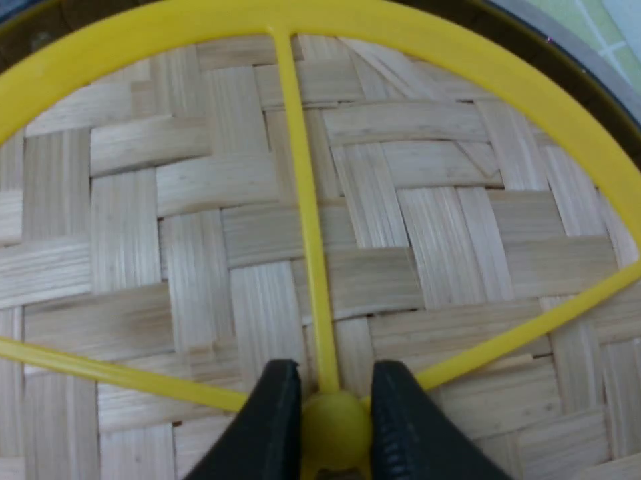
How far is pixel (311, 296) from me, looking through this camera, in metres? That's 0.109 m.
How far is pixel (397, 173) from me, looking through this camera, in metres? That's 0.120 m.
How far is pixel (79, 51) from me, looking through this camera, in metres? That's 0.123 m.
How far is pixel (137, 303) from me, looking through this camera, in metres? That's 0.110 m.
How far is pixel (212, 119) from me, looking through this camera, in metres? That's 0.121 m.
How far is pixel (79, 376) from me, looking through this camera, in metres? That's 0.107 m.
